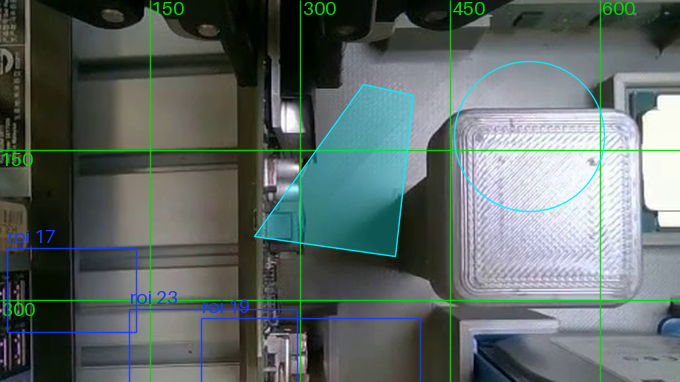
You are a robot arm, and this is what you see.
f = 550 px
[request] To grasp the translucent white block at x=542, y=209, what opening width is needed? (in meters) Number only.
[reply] 0.03
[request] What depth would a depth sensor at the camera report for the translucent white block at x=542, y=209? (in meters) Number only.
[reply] 0.08
